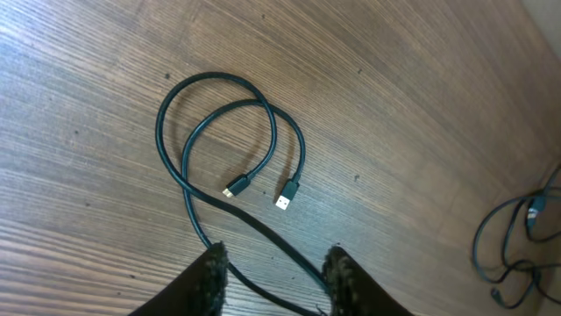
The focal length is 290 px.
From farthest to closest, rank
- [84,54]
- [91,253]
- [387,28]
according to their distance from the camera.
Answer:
[387,28], [91,253], [84,54]

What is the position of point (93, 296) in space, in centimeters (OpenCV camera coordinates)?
(-16.3, 11.9, 24.4)

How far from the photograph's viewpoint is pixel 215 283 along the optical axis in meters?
0.08

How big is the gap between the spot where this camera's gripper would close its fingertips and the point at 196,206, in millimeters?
193

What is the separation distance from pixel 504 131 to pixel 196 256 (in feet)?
1.71

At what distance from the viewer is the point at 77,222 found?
0.23 meters

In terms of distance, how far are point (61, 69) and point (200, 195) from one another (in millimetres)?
144

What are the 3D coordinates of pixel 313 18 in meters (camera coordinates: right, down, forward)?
(0.033, -0.144, 0.291)

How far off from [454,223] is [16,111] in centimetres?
55.3

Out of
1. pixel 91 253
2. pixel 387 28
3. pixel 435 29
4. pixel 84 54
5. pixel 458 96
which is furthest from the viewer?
pixel 458 96

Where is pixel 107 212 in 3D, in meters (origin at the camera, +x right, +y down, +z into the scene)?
(-0.147, 0.046, 0.238)

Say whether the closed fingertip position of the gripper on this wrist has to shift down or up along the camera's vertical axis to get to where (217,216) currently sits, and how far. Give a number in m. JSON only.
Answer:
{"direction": "down", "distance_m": 0.023}

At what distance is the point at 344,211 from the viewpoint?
1.154 feet

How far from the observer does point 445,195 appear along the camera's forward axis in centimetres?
43.4

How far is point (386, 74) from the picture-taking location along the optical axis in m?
0.34

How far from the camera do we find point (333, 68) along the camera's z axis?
0.31m

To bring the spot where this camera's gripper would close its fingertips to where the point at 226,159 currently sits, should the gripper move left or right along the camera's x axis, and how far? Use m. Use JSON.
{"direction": "left", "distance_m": 0.052}

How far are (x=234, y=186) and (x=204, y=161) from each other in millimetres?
36

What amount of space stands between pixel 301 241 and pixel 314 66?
0.20m

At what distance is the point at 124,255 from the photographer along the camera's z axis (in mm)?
250

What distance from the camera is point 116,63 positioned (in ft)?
0.73

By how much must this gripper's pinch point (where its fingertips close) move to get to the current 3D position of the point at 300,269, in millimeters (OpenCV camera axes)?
(24, 98, 241)

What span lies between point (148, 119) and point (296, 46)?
0.16 m

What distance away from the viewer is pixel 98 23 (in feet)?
0.70

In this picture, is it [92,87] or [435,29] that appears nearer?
[92,87]

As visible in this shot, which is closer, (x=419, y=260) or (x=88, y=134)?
(x=88, y=134)

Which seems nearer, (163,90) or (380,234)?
(163,90)
